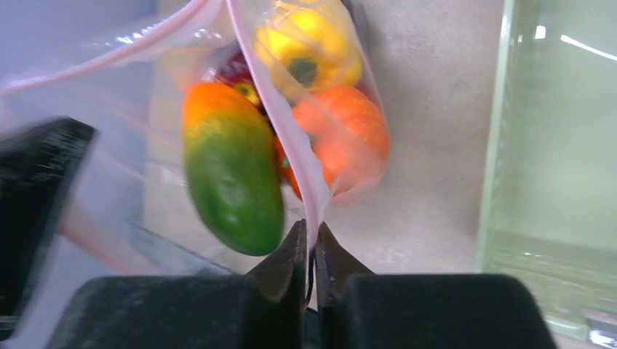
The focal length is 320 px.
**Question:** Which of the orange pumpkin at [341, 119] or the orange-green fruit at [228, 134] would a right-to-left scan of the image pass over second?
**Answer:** The orange-green fruit.

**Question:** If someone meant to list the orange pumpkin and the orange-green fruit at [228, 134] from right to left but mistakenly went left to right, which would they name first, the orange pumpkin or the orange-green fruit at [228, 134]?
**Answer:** The orange-green fruit.

